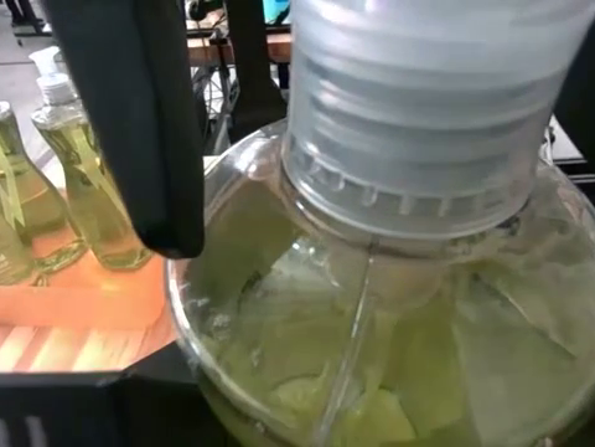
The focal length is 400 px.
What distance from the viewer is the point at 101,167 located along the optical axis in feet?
1.520

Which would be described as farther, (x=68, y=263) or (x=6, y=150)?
(x=68, y=263)

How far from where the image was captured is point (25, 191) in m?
0.483

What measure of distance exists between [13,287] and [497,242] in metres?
0.467

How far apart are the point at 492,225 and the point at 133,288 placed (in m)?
0.489

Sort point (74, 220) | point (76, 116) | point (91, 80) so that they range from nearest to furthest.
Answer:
point (91, 80) → point (76, 116) → point (74, 220)

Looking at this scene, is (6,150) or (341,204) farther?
(6,150)

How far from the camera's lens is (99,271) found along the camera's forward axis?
52.5 cm

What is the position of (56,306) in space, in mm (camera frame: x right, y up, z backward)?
(-240, -83, -421)

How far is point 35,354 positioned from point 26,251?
120 mm

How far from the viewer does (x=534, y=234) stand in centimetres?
6.5

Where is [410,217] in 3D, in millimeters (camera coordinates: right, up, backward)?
(18, 1, -64)

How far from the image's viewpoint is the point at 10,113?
17.85 inches

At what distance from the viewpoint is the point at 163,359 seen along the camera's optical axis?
0.064 meters

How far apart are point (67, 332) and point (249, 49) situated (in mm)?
368

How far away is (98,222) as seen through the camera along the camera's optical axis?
0.485 m

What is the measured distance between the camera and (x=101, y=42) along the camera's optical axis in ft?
0.168

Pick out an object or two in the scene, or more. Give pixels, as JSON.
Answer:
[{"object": "soap bottle", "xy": [404, 311]}]
